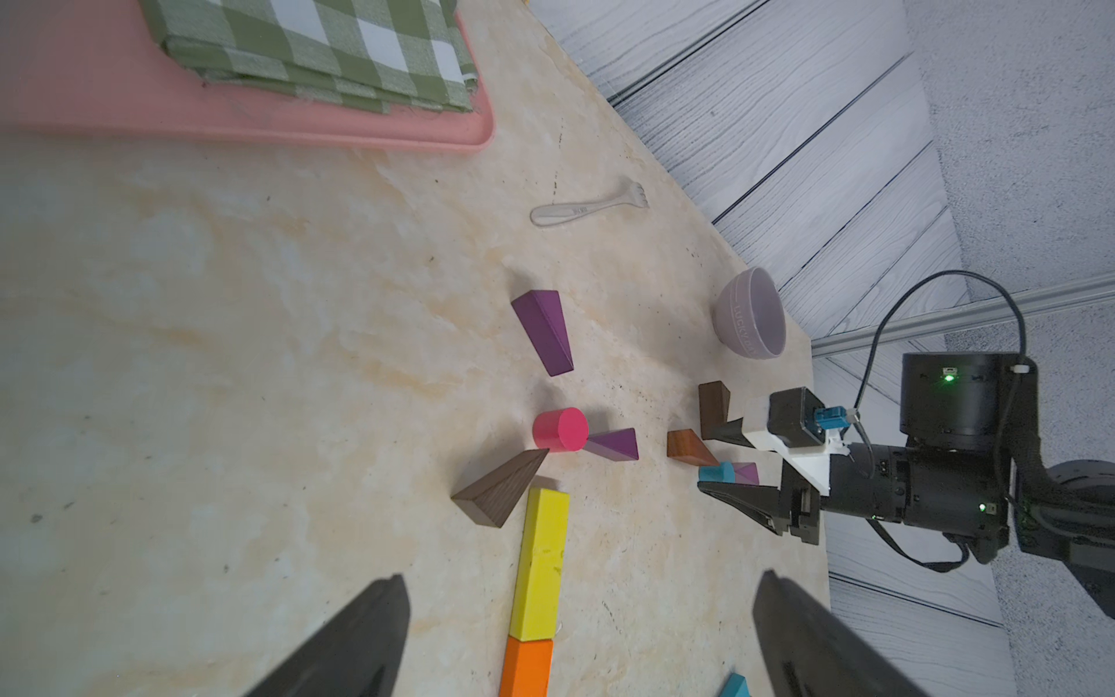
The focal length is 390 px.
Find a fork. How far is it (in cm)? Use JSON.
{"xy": [555, 214], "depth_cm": 35.0}
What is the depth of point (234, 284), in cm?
18.8
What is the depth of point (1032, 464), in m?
0.239
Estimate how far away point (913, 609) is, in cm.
63.0
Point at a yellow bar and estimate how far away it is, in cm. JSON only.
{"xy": [547, 504], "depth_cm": 27.7}
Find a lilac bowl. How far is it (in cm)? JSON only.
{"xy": [749, 318], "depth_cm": 47.0}
